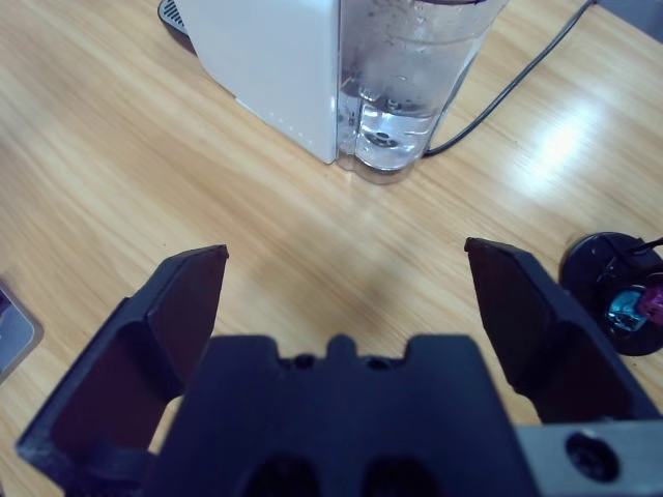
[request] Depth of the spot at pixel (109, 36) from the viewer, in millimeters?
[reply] around 341 millimeters
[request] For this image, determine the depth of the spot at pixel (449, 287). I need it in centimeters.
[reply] around 27.0 centimeters
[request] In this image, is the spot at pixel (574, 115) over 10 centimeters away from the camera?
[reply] yes
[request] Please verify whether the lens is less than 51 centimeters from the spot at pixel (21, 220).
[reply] yes
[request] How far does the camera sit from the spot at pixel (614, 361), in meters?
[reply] around 0.062 meters
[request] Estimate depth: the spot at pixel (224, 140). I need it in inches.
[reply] around 12.0 inches
